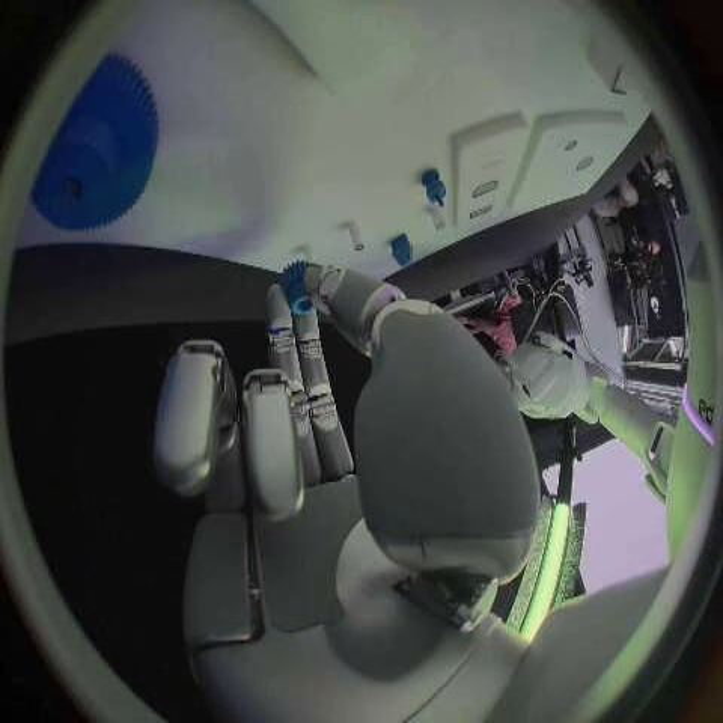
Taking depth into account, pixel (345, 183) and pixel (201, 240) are 98 mm apart.
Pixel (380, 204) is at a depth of 138 mm.
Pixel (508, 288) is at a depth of 1033 mm.
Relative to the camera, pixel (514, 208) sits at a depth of 167 mm.
